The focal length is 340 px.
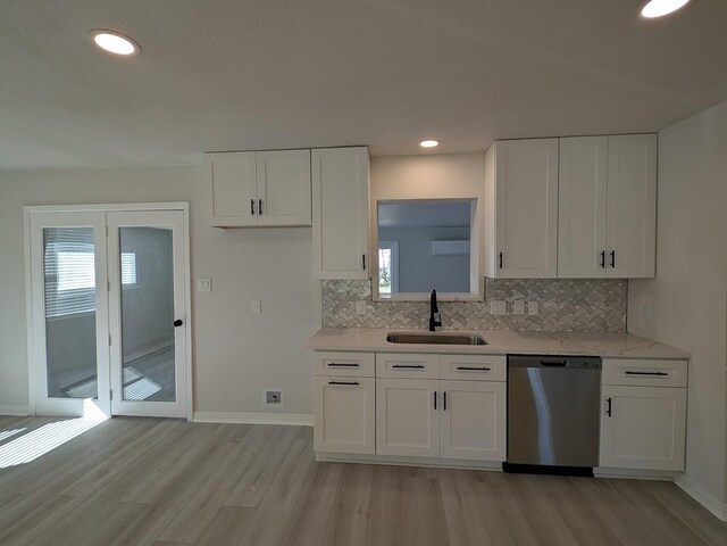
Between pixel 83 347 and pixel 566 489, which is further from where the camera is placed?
pixel 83 347

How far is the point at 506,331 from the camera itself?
2945mm

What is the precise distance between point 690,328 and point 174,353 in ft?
13.4

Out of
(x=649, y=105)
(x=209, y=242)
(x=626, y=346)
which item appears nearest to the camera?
(x=649, y=105)

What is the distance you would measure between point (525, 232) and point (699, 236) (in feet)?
3.25

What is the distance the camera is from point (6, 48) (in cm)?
145

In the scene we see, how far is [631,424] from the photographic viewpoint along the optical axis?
2.32m

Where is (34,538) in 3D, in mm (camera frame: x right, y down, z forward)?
(-1831, 1477, 1912)

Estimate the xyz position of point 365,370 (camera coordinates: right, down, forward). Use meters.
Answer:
(0.01, 0.71, 2.52)

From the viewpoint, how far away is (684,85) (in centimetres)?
180

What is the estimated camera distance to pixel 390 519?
79.5 inches

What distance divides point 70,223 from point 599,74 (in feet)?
14.2

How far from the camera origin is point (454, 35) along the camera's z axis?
1393 millimetres

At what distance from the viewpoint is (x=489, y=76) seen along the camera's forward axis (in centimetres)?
170

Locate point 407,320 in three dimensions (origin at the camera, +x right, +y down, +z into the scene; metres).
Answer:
(0.39, 0.42, 3.08)

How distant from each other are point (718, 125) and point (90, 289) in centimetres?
504

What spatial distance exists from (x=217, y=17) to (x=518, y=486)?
10.0 ft

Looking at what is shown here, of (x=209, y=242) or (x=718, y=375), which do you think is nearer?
(x=718, y=375)

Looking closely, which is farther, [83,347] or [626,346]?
[83,347]

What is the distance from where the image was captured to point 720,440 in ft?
6.62

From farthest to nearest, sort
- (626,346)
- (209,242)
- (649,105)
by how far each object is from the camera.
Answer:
1. (209,242)
2. (626,346)
3. (649,105)

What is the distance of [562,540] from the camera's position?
186 centimetres

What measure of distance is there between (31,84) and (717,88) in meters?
3.58
